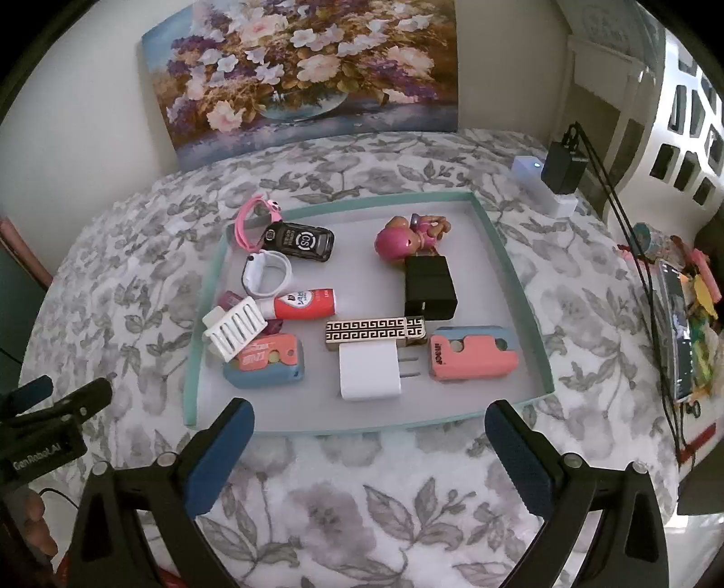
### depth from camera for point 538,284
24.5 centimeters

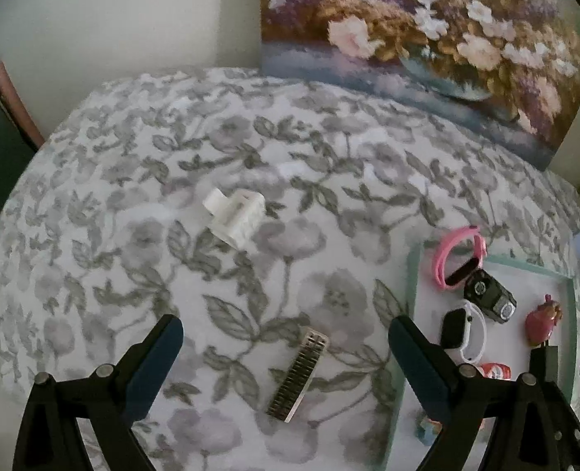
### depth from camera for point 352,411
17.1 centimeters

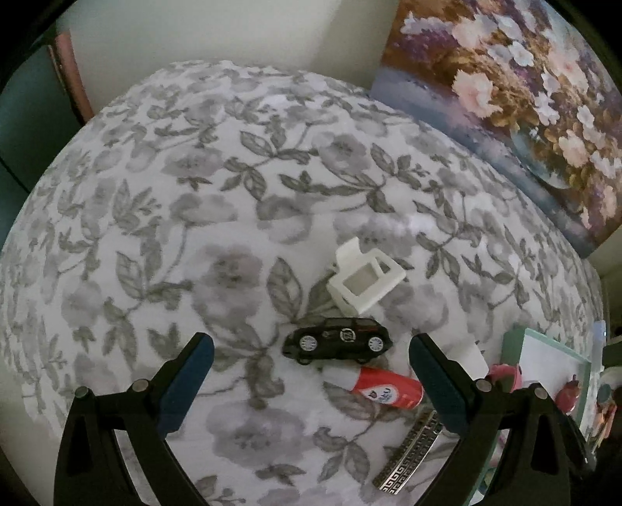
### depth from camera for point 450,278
20.1 centimeters

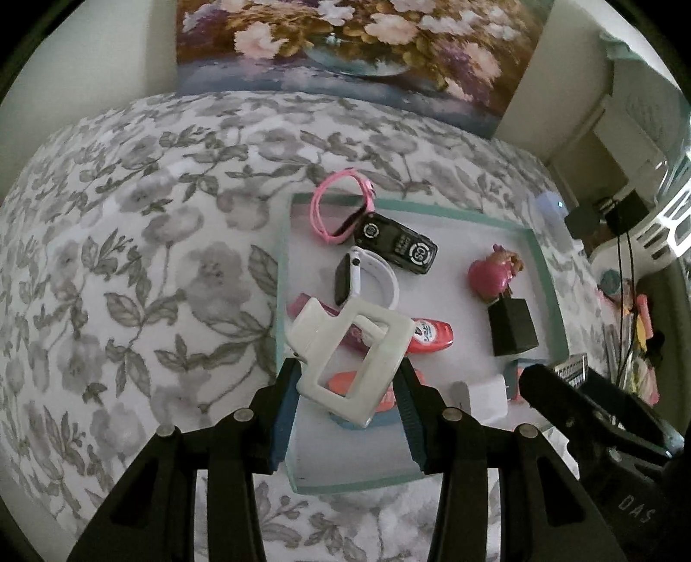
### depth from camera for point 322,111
31.7 centimeters

